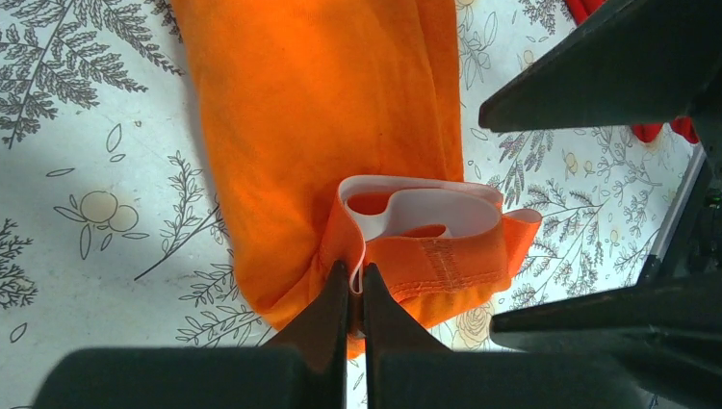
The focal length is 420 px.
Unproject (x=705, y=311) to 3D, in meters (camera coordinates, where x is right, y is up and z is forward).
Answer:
(0.068, -0.021, 0.080)

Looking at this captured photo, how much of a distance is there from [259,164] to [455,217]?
2.72 inches

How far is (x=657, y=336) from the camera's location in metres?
0.088

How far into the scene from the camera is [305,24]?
14.7 cm

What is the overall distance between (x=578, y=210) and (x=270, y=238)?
204mm

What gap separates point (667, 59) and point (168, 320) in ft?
0.614

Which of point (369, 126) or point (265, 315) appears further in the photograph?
point (369, 126)

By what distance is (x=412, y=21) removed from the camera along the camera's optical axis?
16.5cm

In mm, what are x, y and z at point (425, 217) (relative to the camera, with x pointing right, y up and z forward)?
(22, -5, 144)

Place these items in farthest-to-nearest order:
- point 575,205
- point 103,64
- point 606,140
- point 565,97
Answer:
point 606,140
point 575,205
point 565,97
point 103,64

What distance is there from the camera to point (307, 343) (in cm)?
7.7

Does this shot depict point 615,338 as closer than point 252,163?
Yes

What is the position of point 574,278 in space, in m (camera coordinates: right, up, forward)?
(0.133, -0.046, 0.254)

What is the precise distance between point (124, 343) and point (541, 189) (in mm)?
218

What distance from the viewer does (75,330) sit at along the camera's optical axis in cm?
12.3

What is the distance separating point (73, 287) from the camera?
12.3 cm

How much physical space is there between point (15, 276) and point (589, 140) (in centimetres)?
29.5

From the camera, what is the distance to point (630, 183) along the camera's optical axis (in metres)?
0.292

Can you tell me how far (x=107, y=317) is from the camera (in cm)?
12.7

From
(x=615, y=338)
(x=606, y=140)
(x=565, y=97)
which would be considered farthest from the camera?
(x=606, y=140)

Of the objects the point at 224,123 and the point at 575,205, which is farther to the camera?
the point at 575,205

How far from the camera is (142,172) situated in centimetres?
13.4
